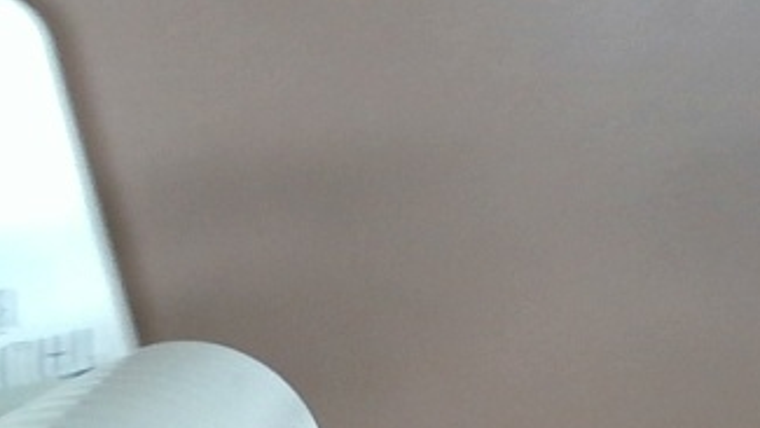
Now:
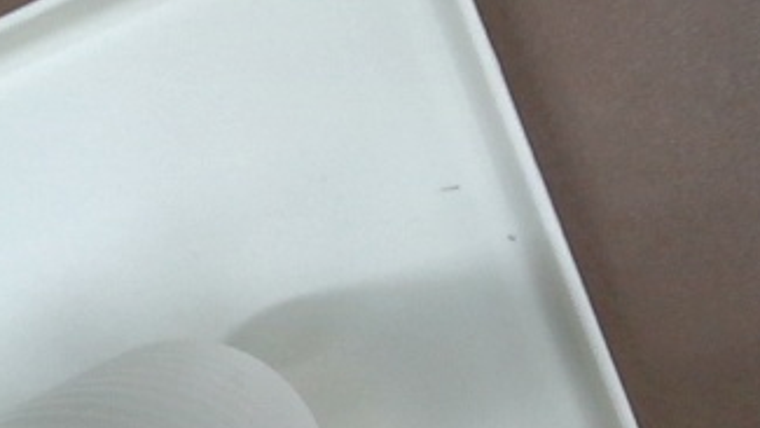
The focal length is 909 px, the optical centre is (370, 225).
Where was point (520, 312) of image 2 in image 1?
[64, 197]
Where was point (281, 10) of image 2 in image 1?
out of view
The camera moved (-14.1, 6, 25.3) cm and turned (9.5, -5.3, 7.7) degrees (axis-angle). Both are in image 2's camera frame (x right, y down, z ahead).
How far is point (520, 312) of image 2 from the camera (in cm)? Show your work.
In image 1: (64, 197)
Lens distortion: small
Without the rotation = (64, 197) rotated by (-9.5, 5.3, -7.7) degrees = (161, 382)
Shift in x = 161 - 520 = -359 px
Pixels from centre = 161 - 370 = -209 px
Depth = (focal length * move right - pixels from centre * move ahead) / shift = (909 * (-14.1) - (-209) * 25.3) / (-359) = (-12816.9 - (-5287.7)) / (-359) = -7529.2 / (-359) = 21.0 cm
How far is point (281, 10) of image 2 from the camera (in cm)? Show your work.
In image 1: out of view, so can't triangulate
Estimated depth ≈ 21.6 cm
